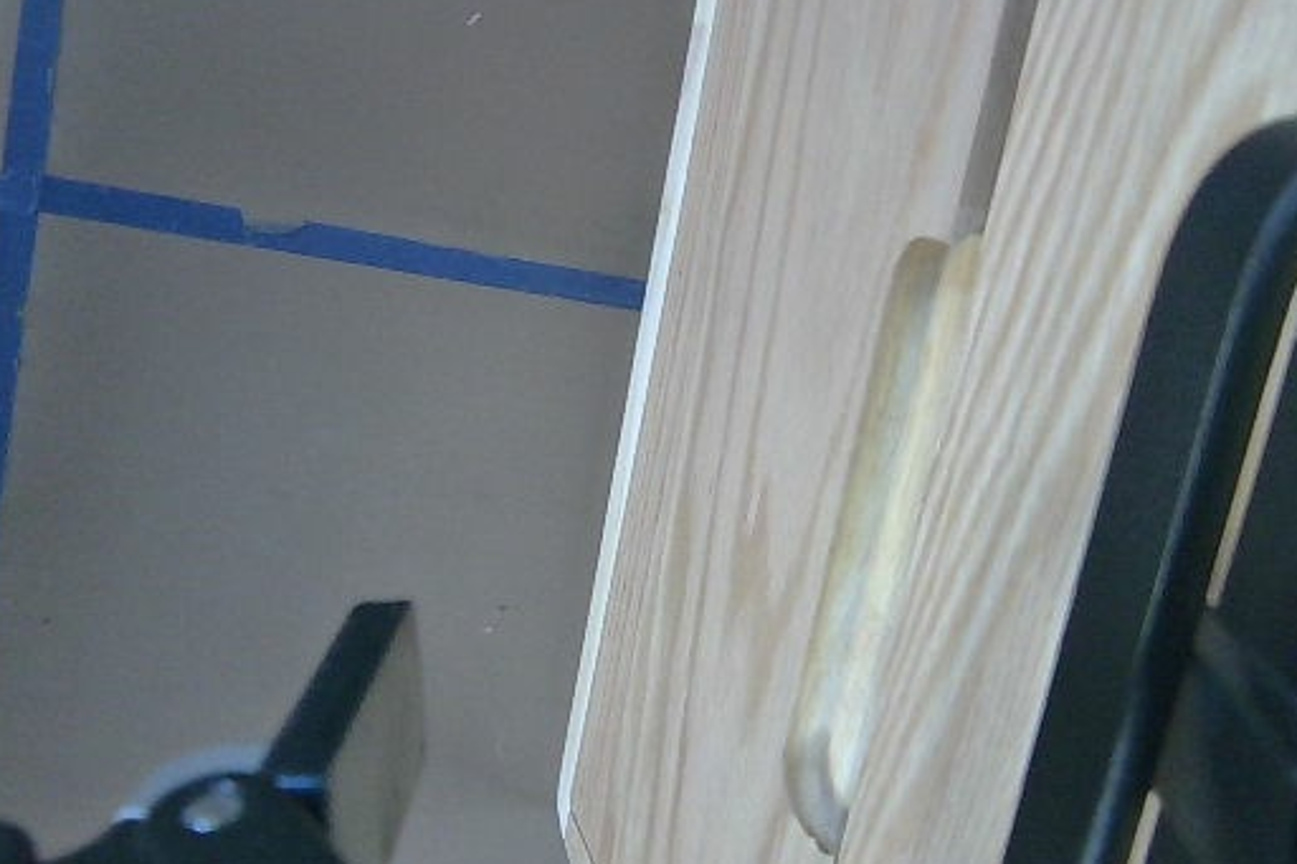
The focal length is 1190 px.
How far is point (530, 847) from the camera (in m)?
0.405
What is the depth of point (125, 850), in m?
0.097
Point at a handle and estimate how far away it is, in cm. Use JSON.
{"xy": [923, 328], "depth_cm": 22.4}
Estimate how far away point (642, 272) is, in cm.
36.8
